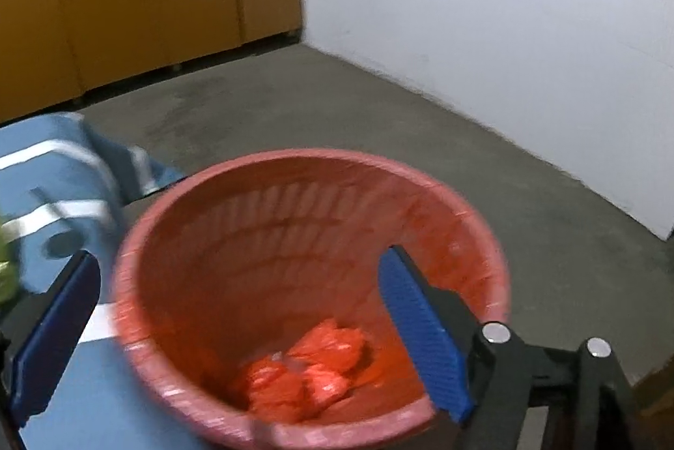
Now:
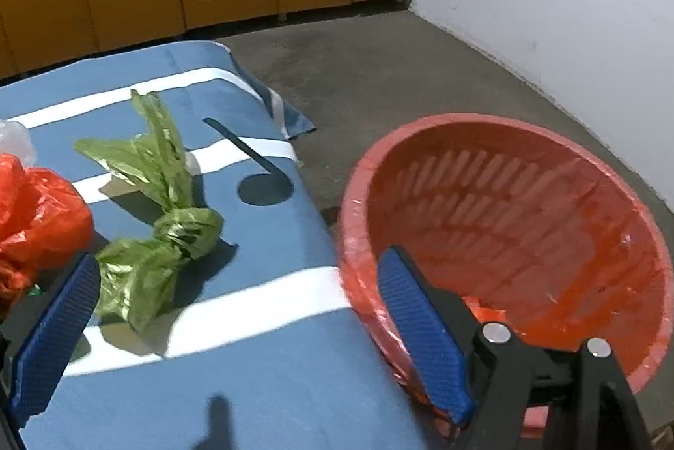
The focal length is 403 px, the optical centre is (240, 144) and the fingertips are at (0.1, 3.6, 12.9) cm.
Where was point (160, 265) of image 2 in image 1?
out of view
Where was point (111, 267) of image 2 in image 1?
out of view
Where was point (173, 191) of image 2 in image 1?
out of view
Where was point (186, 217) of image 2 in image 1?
out of view
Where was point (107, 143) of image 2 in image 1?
out of view
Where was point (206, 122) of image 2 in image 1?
[32, 192]
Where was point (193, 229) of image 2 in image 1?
out of view
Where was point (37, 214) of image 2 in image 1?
out of view
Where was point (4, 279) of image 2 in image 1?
out of view
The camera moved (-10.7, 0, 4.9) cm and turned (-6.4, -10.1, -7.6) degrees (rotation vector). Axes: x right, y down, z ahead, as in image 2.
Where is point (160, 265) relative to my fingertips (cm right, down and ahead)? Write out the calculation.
Same point in image 1: out of view, so can't triangulate
Depth ≈ 19.2 cm
Right of the camera ≈ -4.0 cm
Down from the camera ≈ 6.1 cm
Offset = (right, down, depth) - fingertips = (-4.0, 6.1, 19.2) - (0.1, 3.6, 12.9) = (-4.1, 2.5, 6.3) cm
Would closing now pinch that exact spot? no
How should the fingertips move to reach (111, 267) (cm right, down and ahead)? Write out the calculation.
Same point in image 1: out of view, so can't triangulate
Depth ≈ 19.0 cm
Right of the camera ≈ -6.5 cm
Down from the camera ≈ 6.2 cm
Offset = (right, down, depth) - fingertips = (-6.5, 6.2, 19.0) - (0.1, 3.6, 12.9) = (-6.6, 2.6, 6.1) cm
Would closing now pinch that exact spot? no
